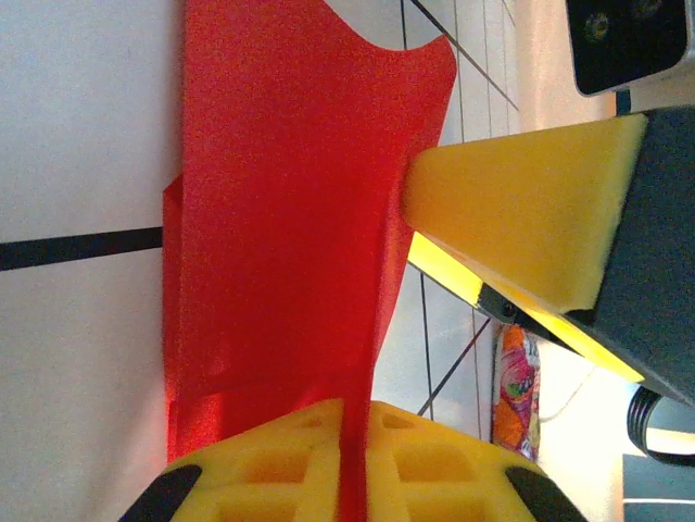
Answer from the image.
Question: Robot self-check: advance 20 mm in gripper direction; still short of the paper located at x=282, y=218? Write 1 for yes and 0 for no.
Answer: 1

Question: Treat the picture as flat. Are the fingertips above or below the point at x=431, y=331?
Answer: below

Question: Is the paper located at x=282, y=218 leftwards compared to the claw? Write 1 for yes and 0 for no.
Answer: 1

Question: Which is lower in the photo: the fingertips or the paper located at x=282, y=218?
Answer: the fingertips

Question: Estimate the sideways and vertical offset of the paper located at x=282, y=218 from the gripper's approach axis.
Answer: left 18 mm and up 34 mm

